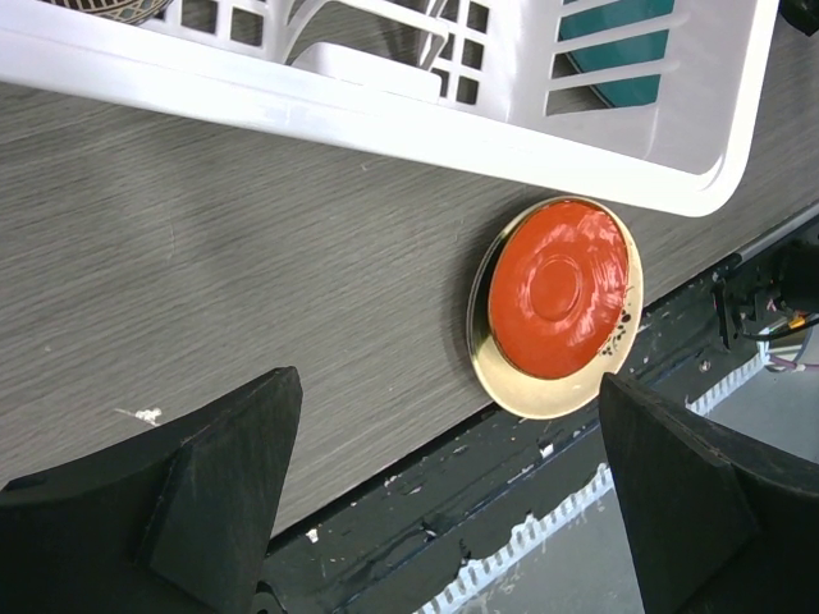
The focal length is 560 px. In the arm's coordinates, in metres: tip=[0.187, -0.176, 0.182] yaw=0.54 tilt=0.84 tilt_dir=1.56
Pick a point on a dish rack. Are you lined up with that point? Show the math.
Dish rack: pixel (451, 111)
Going straight down, the gripper lands at: (286, 293)
Gap right in the picture ≈ 0.013 m
Gap up in the picture ≈ 0.073 m
Picture right, in the arm's axes = (cos(yaw), sin(yaw)) = (cos(0.54), sin(0.54)) = (0.858, 0.514)
Picture up, in the arm's axes = (-sin(yaw), cos(yaw)) = (-0.514, 0.858)
Move = gap right * picture right + gap up * picture up = 0.013 * (0.858, 0.514) + 0.073 * (-0.514, 0.858) = (-0.026, 0.069) m
New position = tip + move = (0.187, -0.176) + (-0.026, 0.069) = (0.161, -0.107) m
Length of the move = sqrt((-0.026)^2 + 0.069^2) = 0.074 m
Lined up (within 0.02 m)? 0.074 >= 0.02, so no
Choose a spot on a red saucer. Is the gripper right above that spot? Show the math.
Red saucer: pixel (557, 297)
Going straight down, the gripper lands at: (286, 293)
Gap right in the picture ≈ 0.174 m
Gap up in the picture ≈ -0.015 m
Picture right, in the arm's axes = (cos(yaw), sin(yaw)) = (cos(0.54), sin(0.54)) = (0.858, 0.514)
Picture up, in the arm's axes = (-sin(yaw), cos(yaw)) = (-0.514, 0.858)
Move = gap right * picture right + gap up * picture up = 0.174 * (0.858, 0.514) + (-0.015) * (-0.514, 0.858) = (0.157, 0.077) m
New position = tip + move = (0.187, -0.176) + (0.157, 0.077) = (0.344, -0.099) m
Length of the move = sqrt(0.157^2 + 0.077^2) = 0.175 m
Lined up (within 0.02 m)? 0.175 >= 0.02, so no
